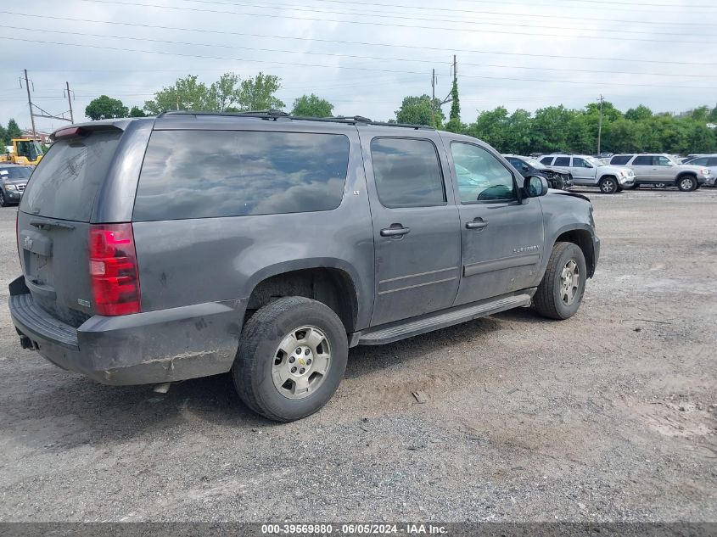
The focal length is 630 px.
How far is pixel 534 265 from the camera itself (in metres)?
5.91

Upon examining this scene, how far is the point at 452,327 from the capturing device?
250 inches

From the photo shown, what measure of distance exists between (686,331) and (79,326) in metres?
5.42

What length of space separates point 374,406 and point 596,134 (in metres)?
77.1

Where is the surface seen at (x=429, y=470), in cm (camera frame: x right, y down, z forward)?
(40, 112, 350)

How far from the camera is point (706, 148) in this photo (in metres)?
65.2

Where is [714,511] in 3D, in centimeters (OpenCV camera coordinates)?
(175, 119, 309)

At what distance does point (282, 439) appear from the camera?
12.8 ft

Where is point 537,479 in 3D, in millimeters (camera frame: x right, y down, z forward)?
(966, 1140, 3391)

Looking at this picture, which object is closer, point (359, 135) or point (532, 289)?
point (359, 135)

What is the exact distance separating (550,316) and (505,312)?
57cm

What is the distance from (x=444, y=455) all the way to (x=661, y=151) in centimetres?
7109

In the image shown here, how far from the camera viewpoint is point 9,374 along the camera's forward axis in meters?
5.07

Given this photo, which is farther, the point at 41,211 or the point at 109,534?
the point at 41,211

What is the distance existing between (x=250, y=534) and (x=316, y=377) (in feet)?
4.62

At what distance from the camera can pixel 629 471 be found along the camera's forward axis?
137 inches

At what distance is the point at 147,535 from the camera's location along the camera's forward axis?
9.57 ft

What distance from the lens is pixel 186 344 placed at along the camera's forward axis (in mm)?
3637

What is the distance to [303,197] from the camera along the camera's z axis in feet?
13.7

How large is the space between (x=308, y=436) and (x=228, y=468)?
587mm

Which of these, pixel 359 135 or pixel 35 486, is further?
pixel 359 135

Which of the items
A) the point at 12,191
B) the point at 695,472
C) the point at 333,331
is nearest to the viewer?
the point at 695,472

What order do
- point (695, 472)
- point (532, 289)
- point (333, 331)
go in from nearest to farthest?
point (695, 472), point (333, 331), point (532, 289)
